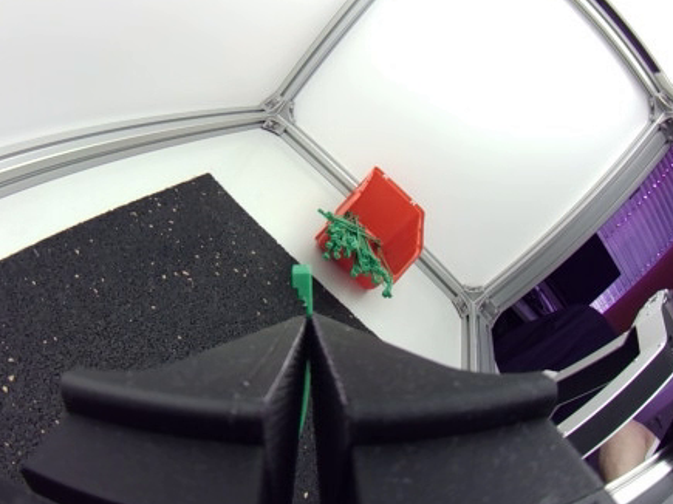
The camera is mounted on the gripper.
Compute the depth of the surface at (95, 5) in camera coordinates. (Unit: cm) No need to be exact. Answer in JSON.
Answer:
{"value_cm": 22}
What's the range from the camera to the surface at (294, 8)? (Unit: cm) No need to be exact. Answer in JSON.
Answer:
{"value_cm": 54}
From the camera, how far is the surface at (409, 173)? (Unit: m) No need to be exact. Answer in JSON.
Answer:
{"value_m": 0.80}
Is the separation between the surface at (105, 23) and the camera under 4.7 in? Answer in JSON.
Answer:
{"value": false}
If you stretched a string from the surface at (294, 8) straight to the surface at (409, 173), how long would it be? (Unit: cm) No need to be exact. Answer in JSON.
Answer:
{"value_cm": 45}
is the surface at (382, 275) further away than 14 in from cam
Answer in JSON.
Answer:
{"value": true}
